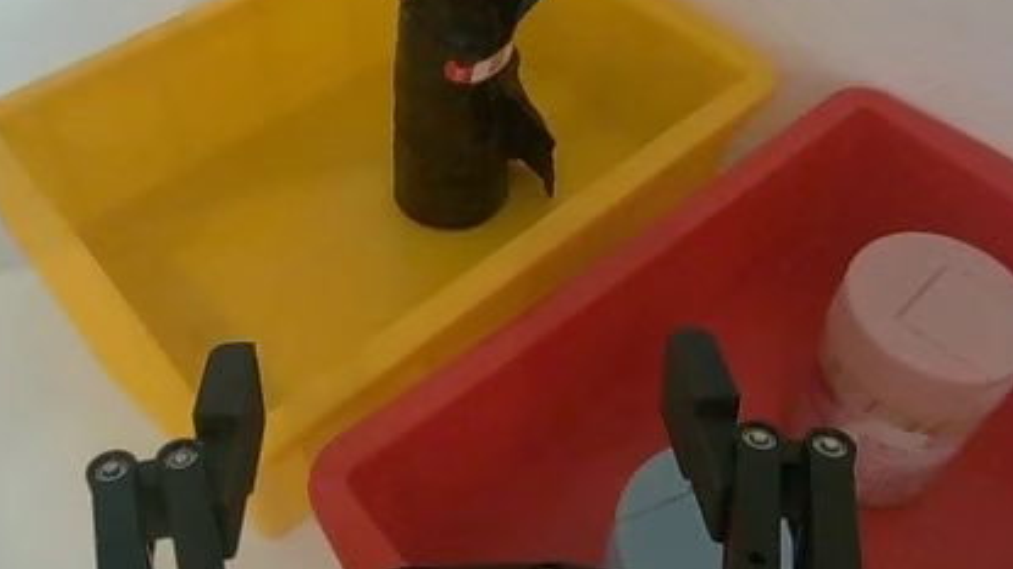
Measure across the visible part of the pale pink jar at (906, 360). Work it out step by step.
Actual span ≈ 5.1 cm
Edges: (834, 296), (980, 426)
Span in the image = √((980 - 834)² + (426 - 296)²) = 195 px
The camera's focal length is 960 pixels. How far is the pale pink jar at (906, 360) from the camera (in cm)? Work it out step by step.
Distance from the camera = focal length · actual span / span in the image = 960 · 5.1 / 195 = 25.1 cm
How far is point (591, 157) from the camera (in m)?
0.40
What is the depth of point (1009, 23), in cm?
29.4
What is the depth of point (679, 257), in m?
0.30
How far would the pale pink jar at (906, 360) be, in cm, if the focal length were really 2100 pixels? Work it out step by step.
Distance from the camera = focal length · actual span / span in the image = 2100 · 5.1 / 195 = 54.9 cm
